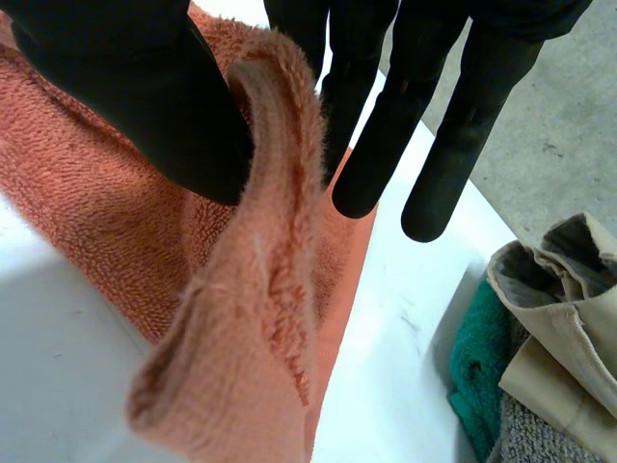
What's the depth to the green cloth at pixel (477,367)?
22.0 centimeters.
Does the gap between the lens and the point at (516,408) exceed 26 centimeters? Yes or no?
No.
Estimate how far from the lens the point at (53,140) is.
15.4 centimeters.
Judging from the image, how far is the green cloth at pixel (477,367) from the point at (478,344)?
1.4 centimeters.
